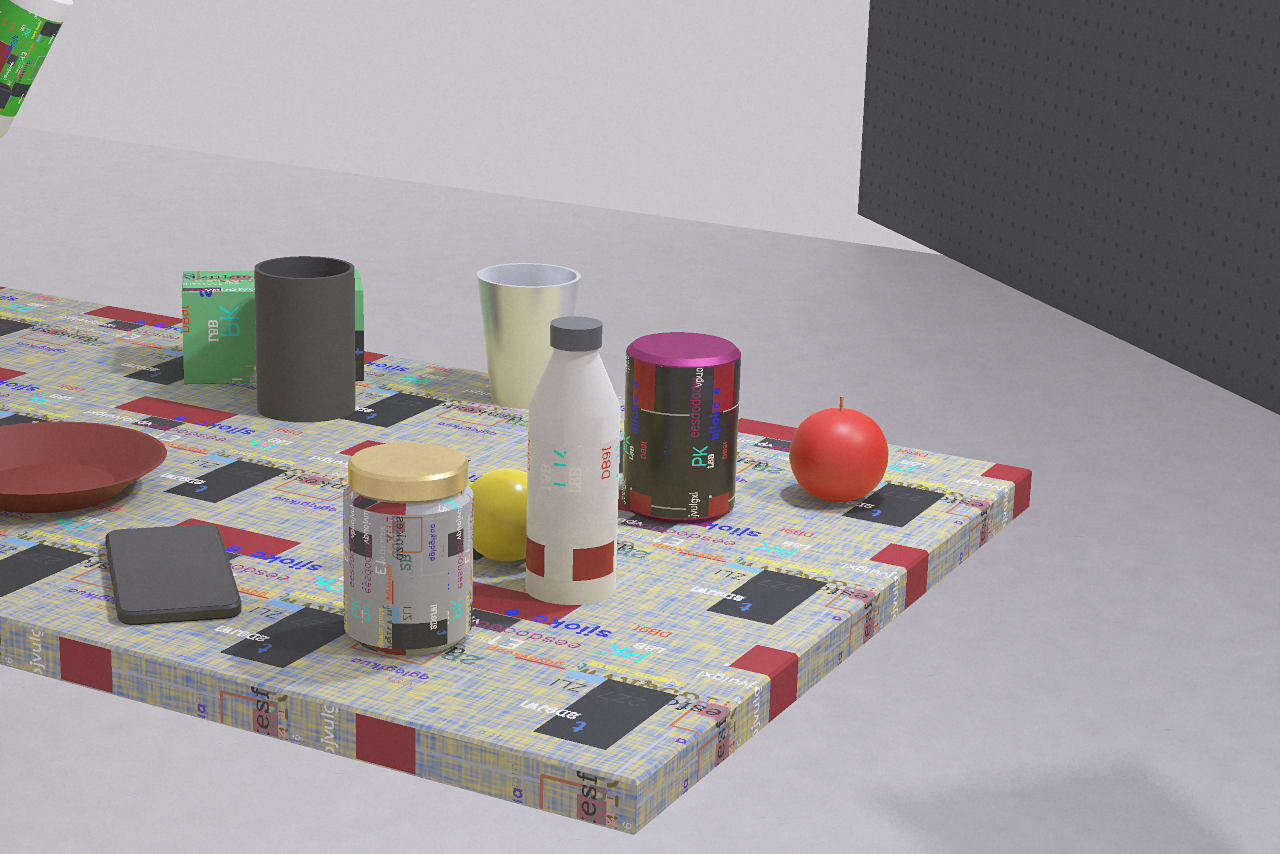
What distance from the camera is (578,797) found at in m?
1.181

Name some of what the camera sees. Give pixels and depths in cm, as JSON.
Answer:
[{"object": "bottle", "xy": [573, 471], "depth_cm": 136.2}, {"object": "ball", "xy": [500, 514], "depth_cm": 142.1}]

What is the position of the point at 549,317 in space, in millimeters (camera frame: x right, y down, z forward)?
(-66, -80, 1740)

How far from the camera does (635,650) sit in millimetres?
1323

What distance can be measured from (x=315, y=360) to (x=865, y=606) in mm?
496

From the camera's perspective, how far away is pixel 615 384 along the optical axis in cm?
487.4

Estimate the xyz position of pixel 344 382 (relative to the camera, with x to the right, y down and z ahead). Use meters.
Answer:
(-0.215, -0.032, 1.725)

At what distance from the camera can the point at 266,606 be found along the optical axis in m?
1.370

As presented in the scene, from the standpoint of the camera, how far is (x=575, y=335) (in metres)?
1.351

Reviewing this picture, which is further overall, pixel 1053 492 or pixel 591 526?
pixel 1053 492

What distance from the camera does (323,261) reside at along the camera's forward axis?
175.0cm

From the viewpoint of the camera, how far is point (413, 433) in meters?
1.699

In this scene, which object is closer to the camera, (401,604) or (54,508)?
(401,604)

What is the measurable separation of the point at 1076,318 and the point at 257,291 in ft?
13.212

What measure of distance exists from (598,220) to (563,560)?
506.3 cm

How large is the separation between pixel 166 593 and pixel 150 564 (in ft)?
0.164

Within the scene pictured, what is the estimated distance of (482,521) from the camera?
1.424 m

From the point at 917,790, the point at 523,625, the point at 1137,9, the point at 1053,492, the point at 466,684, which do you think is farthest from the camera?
the point at 1137,9
